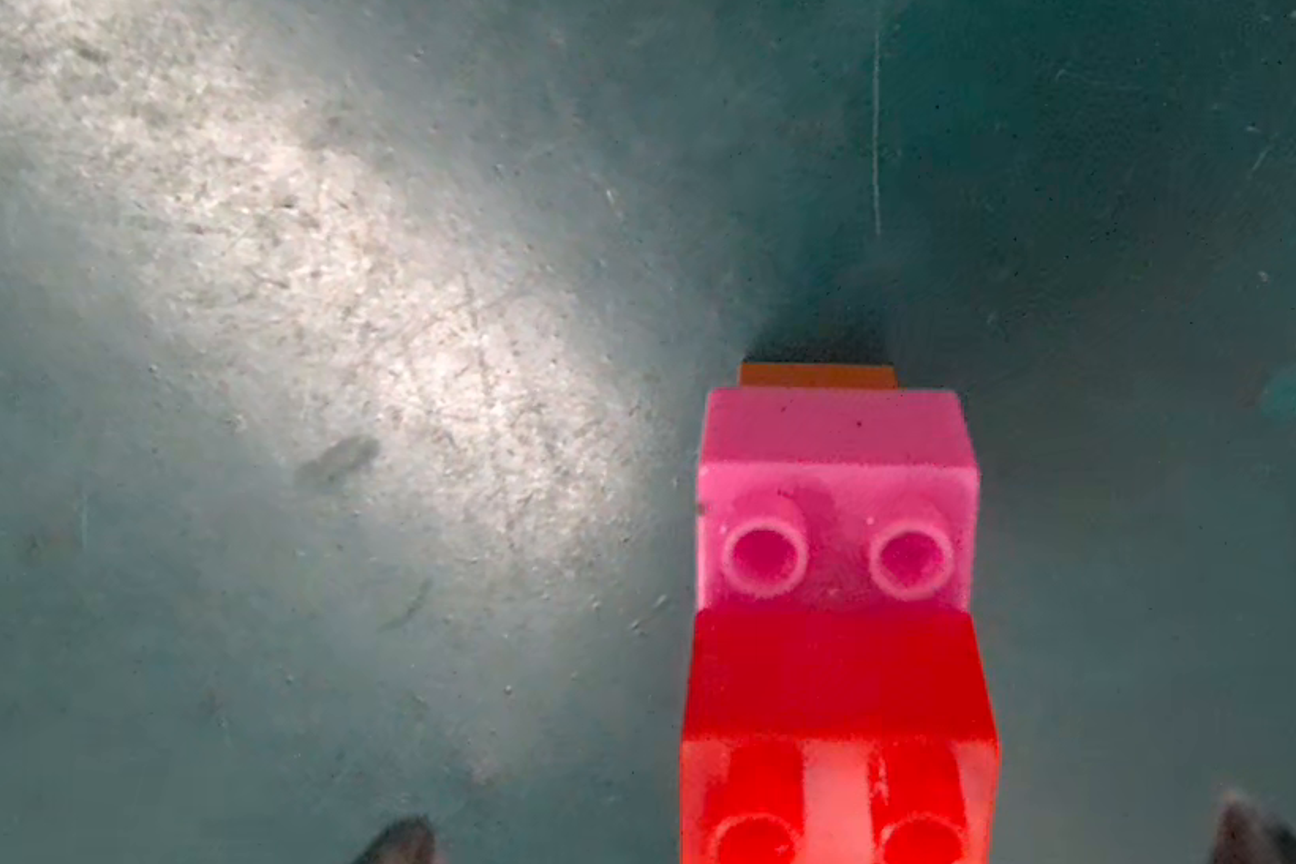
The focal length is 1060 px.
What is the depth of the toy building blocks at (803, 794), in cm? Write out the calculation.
Physical size ≈ 3.3 cm
Edges: (681, 794), (994, 794)
Size in pixels = 994 − 681 = 313 px
Distance from the camera = focal length × physical size ÷ size in pixels = 1060 × 3.3 ÷ 313 = 11.2 cm
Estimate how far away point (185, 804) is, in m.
0.253
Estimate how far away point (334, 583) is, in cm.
23.6
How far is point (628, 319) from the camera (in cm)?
21.9
